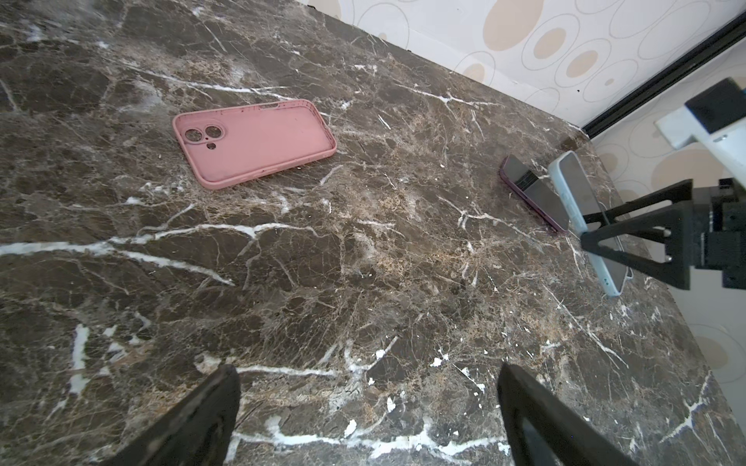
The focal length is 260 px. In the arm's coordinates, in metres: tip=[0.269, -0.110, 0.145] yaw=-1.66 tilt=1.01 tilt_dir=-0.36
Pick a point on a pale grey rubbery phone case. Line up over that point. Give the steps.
Pale grey rubbery phone case: pixel (555, 173)
Spot straight below the gripper: (296, 384)
Error right in the image: about 0.226 m
Error up in the image: about 0.182 m
Image right, in the arm's axes = (cos(yaw), sin(yaw)) = (cos(-1.66), sin(-1.66)) = (-0.089, -0.996)
Image up, in the arm's axes = (-sin(yaw), cos(yaw)) = (0.996, -0.089)
Move = error right * image right + error up * image up = 0.226 * (-0.089, -0.996) + 0.182 * (0.996, -0.089) = (0.161, -0.241) m
Target = tip + move = (0.269, -0.110) + (0.161, -0.241) = (0.430, -0.351) m
Distance to move = sqrt(0.161^2 + (-0.241)^2) = 0.290 m
Already lined up (within 0.02 m)? 0.290 >= 0.02, so no
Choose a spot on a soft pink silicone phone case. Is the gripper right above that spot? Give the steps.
Soft pink silicone phone case: pixel (276, 136)
Spot straight below the gripper: (296, 384)
Error right in the image: about -0.052 m
Error up in the image: about 0.222 m
Image right, in the arm's axes = (cos(yaw), sin(yaw)) = (cos(-1.66), sin(-1.66)) = (-0.089, -0.996)
Image up, in the arm's axes = (-sin(yaw), cos(yaw)) = (0.996, -0.089)
Move = error right * image right + error up * image up = -0.052 * (-0.089, -0.996) + 0.222 * (0.996, -0.089) = (0.226, 0.032) m
Target = tip + move = (0.269, -0.110) + (0.226, 0.032) = (0.495, -0.078) m
Distance to move = sqrt(0.226^2 + 0.032^2) = 0.228 m
Lined up (within 0.02 m)? 0.228 >= 0.02, so no
